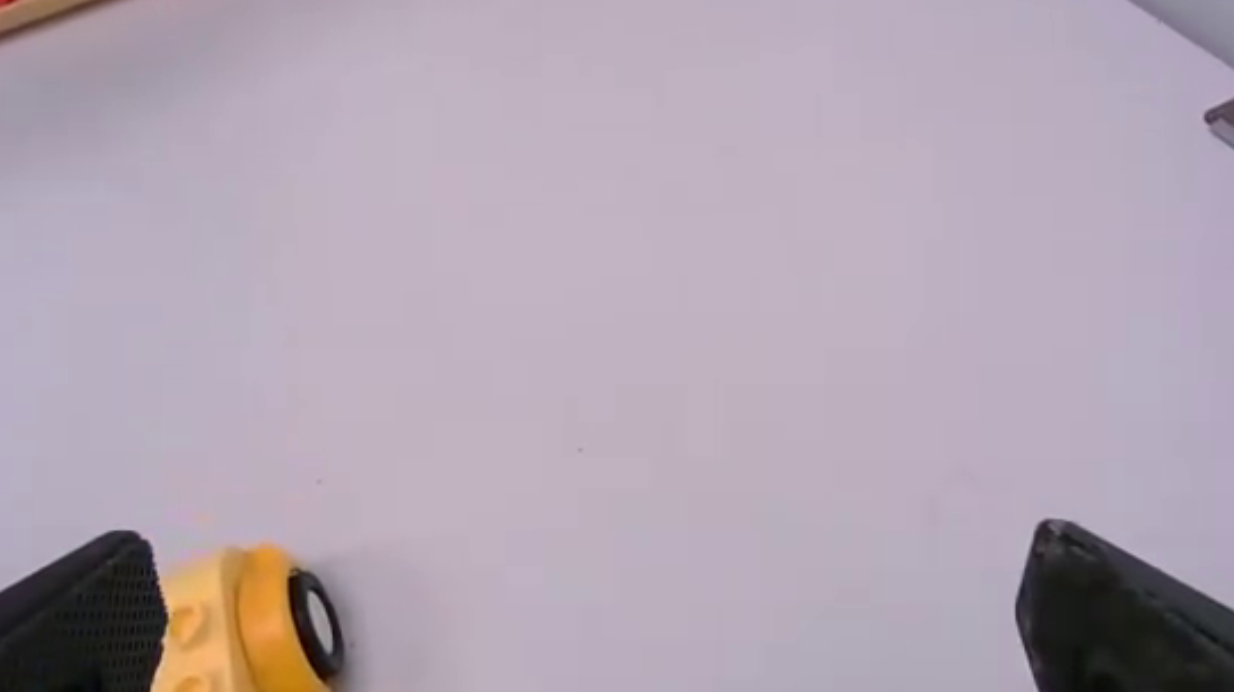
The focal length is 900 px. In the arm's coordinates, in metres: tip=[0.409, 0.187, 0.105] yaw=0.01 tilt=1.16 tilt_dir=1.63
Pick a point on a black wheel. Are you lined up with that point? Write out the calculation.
Black wheel: at (317, 624)
Where the gripper would land, going straight down: below the image
Gap right in the image ≈ -0.083 m
Gap up in the image ≈ 0.039 m
Image right, in the arm's axes = (cos(yaw), sin(yaw)) = (cos(0.01), sin(0.01)) = (1.000, 0.010)
Image up, in the arm's axes = (-sin(yaw), cos(yaw)) = (-0.010, 1.000)
Move = gap right × image right + gap up × image up = -0.083 × (1.000, 0.010) + 0.039 × (-0.010, 1.000) = (-0.083, 0.038) m
Target = tip + move = (0.409, 0.187) + (-0.083, 0.038) = (0.326, 0.225) m
Distance to move = √((-0.083)² + 0.038²) = 0.091 m
Lined up (within 0.02 m)? 0.091 ≥ 0.02, so no
